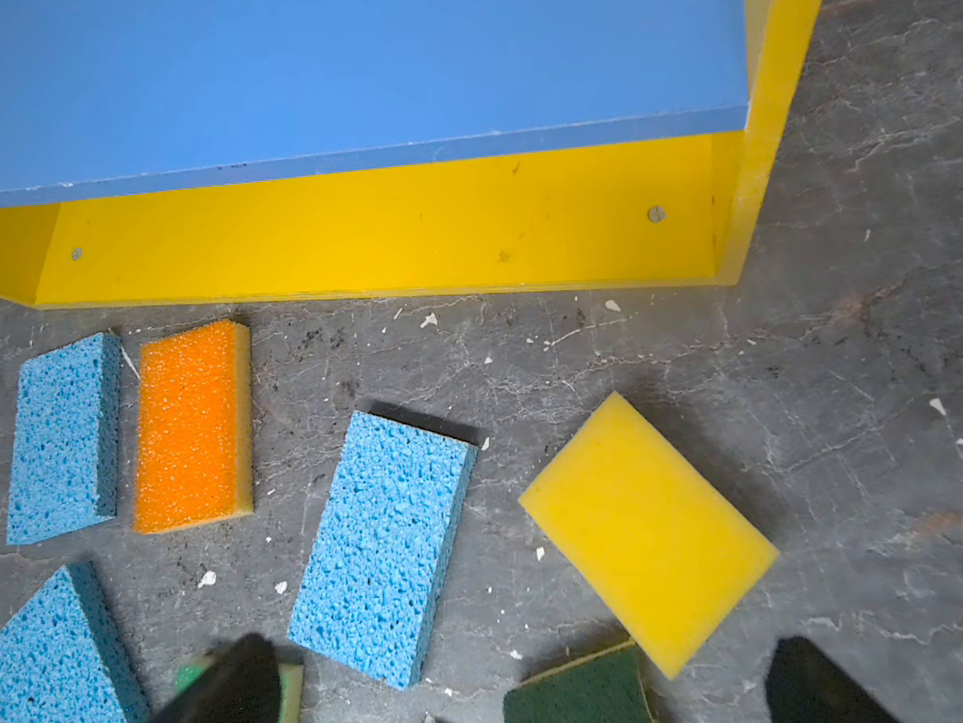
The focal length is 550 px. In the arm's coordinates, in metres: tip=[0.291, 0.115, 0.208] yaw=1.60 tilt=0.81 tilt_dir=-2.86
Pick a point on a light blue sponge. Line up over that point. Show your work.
Light blue sponge: pixel (386, 530)
Spot straight below the gripper: (613, 577)
Offset right in the picture ≈ -0.122 m
Offset up in the picture ≈ 0.021 m
Picture right, in the arm's axes = (cos(yaw), sin(yaw)) = (cos(1.60), sin(1.60)) = (-0.029, 1.000)
Picture up, in the arm's axes = (-sin(yaw), cos(yaw)) = (-1.000, -0.029)
Move = offset right × picture right + offset up × picture up = -0.122 × (-0.029, 1.000) + 0.021 × (-1.000, -0.029) = (-0.017, -0.123) m
New position = tip + move = (0.291, 0.115) + (-0.017, -0.123) = (0.274, -0.008) m
Distance to move = √((-0.017)² + (-0.123)²) = 0.124 m
Lined up before moving (within 0.02 m)? 0.124 ≥ 0.02, so no
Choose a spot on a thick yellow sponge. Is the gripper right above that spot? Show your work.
Thick yellow sponge: pixel (639, 522)
Spot straight below the gripper: (613, 577)
Offset right in the picture ≈ 0.013 m
Offset up in the picture ≈ 0.023 m
Picture right, in the arm's axes = (cos(yaw), sin(yaw)) = (cos(1.60), sin(1.60)) = (-0.029, 1.000)
Picture up, in the arm's axes = (-sin(yaw), cos(yaw)) = (-1.000, -0.029)
Move = offset right × picture right + offset up × picture up = 0.013 × (-0.029, 1.000) + 0.023 × (-1.000, -0.029) = (-0.023, 0.012) m
New position = tip + move = (0.291, 0.115) + (-0.023, 0.012) = (0.268, 0.127) m
Distance to move = √((-0.023)² + 0.012²) = 0.026 m
Lined up (within 0.02 m)? 0.026 ≥ 0.02, so no
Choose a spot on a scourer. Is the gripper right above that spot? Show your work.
Scourer: pixel (67, 401)
Spot straight below the gripper: (613, 577)
Offset right in the picture ≈ -0.370 m
Offset up in the picture ≈ 0.100 m
Picture right, in the arm's axes = (cos(yaw), sin(yaw)) = (cos(1.60), sin(1.60)) = (-0.029, 1.000)
Picture up, in the arm's axes = (-sin(yaw), cos(yaw)) = (-1.000, -0.029)
Move = offset right × picture right + offset up × picture up = -0.370 × (-0.029, 1.000) + 0.100 × (-1.000, -0.029) = (-0.089, -0.373) m
New position = tip + move = (0.291, 0.115) + (-0.089, -0.373) = (0.202, -0.258) m
Distance to move = √((-0.089)² + (-0.373)²) = 0.383 m
Lined up (within 0.02 m)? 0.383 ≥ 0.02, so no
